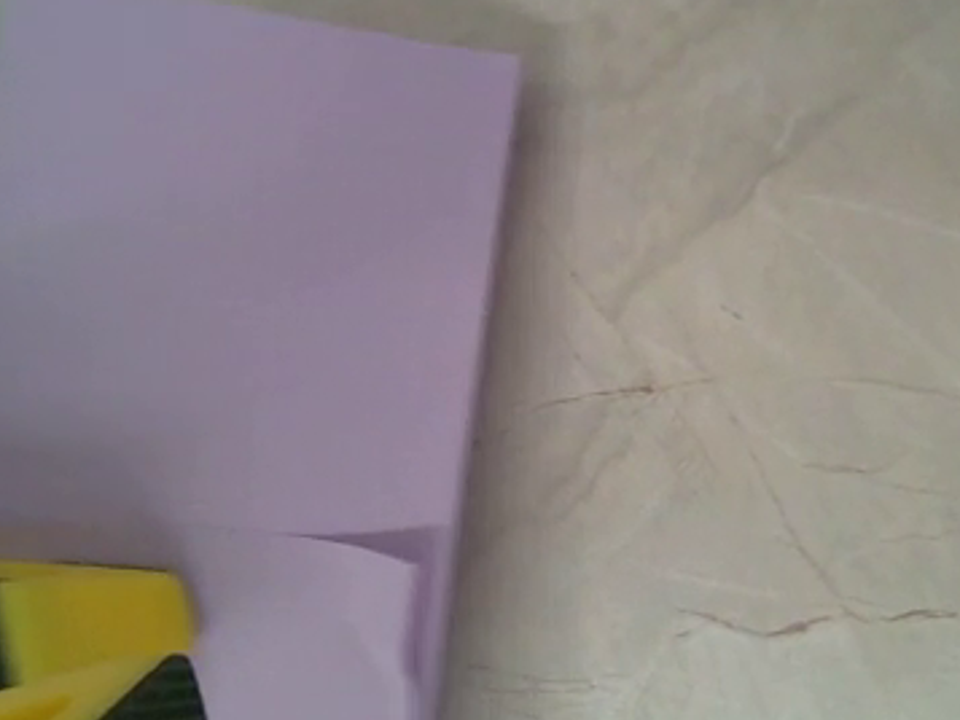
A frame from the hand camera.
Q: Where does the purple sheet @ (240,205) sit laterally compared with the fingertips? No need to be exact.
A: Approximately 7 centimetres to the left.
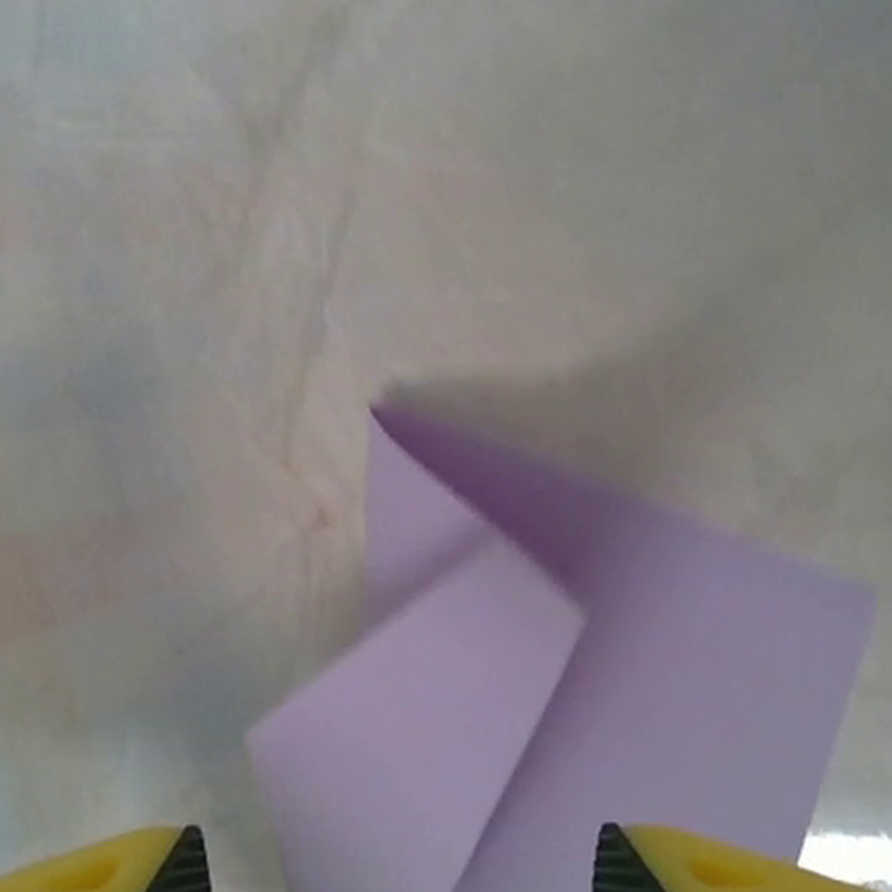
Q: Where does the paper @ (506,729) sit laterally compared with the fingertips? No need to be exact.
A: Approximately 2 centimetres to the right.
